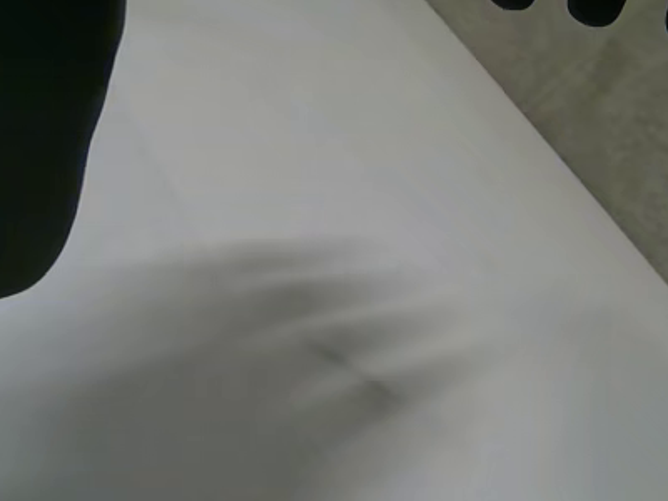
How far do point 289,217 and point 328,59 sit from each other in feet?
0.628

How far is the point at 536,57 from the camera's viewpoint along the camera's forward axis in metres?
0.713

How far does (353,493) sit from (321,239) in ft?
0.385

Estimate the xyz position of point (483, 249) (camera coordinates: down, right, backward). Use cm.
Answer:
(-0.1, 9.0, -38.8)

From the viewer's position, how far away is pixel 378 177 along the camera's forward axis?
0.366m

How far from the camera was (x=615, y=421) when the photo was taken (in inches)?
13.74

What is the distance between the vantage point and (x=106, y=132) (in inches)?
9.90

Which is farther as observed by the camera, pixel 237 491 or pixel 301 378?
pixel 301 378

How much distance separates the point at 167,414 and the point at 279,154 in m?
0.160

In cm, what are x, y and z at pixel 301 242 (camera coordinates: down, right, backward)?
(-0.3, -1.3, -28.0)

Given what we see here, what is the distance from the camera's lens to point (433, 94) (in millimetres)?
540

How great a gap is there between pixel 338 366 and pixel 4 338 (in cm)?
11.1

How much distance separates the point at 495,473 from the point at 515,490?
0.42 inches

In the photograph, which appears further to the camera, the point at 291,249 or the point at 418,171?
the point at 418,171

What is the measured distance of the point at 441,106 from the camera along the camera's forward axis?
1.744 feet

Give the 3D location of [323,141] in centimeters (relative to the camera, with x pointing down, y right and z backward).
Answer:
(-5.9, -0.5, -35.4)

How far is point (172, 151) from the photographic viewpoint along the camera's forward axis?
0.268 meters

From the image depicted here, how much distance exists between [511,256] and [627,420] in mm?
118

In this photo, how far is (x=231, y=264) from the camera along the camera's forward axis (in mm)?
245

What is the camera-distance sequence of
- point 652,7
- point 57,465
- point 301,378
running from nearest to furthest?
point 57,465, point 301,378, point 652,7

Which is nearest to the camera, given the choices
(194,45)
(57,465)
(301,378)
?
(57,465)

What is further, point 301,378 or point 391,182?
point 391,182

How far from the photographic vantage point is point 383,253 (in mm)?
315
